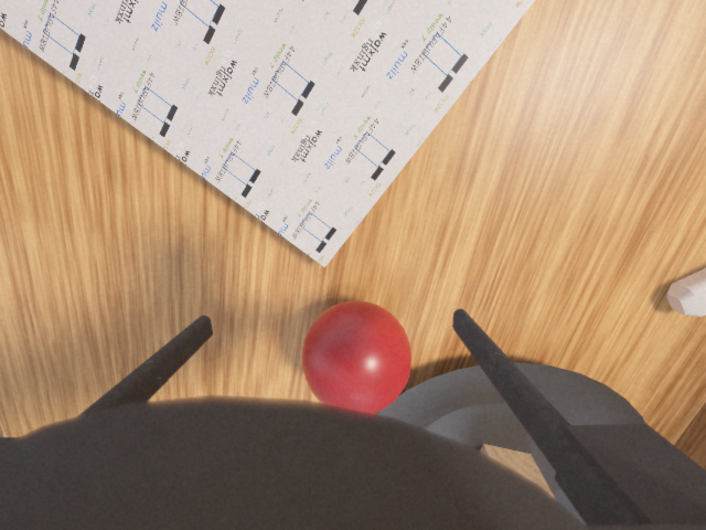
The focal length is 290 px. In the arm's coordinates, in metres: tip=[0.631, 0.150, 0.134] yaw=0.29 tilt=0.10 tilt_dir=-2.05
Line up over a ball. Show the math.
Ball: at (356, 357)
Where the gripper would land: (349, 258)
Offset right in the image ≈ 0.008 m
Offset up in the image ≈ -0.034 m
Image right, in the arm's axes = (cos(yaw), sin(yaw)) = (cos(0.29), sin(0.29)) = (0.958, 0.286)
Image up, in the arm's axes = (-sin(yaw), cos(yaw)) = (-0.286, 0.958)
Move = offset right × image right + offset up × image up = 0.008 × (0.958, 0.286) + (-0.034) × (-0.286, 0.958) = (0.017, -0.030) m
New position = tip + move = (0.631, 0.150) + (0.017, -0.030) = (0.648, 0.120) m
Distance to move = √(0.017² + (-0.030)²) = 0.034 m
Already lined up (within 0.02 m)? 0.034 ≥ 0.02, so no
